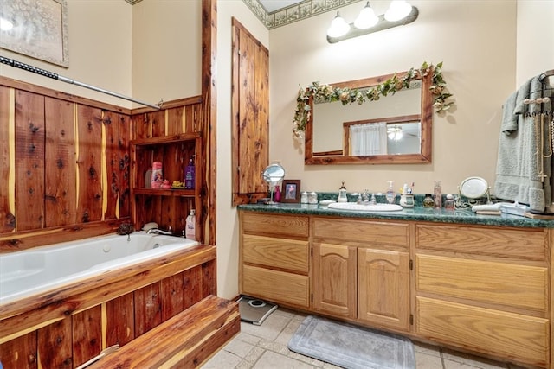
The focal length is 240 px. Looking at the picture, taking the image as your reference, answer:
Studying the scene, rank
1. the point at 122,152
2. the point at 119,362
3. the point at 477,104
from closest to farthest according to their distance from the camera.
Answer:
1. the point at 119,362
2. the point at 477,104
3. the point at 122,152

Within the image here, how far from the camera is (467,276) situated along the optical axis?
54.9 inches

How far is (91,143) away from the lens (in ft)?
6.40

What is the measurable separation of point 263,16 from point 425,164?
213 centimetres

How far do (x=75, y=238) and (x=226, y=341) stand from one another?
1392 mm

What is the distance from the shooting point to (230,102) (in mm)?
2045

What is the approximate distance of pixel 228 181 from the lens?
2037 millimetres

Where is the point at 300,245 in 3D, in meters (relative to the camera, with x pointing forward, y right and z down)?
(1.88, 0.18, 0.48)

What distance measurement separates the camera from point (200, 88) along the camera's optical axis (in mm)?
1913

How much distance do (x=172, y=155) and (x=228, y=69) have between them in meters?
0.89

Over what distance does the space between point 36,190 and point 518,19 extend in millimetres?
3517

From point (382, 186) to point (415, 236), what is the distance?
2.13 ft

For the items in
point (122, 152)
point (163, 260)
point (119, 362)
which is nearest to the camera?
point (119, 362)

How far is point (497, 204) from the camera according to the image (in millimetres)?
1514

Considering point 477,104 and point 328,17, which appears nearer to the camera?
point 477,104

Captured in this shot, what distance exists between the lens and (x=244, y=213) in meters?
2.13

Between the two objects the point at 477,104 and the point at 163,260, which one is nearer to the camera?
the point at 163,260

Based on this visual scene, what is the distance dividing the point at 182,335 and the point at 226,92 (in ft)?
5.75

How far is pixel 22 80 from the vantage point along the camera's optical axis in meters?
1.57

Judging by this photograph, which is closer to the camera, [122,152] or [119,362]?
[119,362]

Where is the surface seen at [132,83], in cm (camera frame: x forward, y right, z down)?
(229, -137, -96)

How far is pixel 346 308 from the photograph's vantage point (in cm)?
171

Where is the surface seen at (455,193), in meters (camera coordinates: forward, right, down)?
(1.88, 1.38, 0.07)
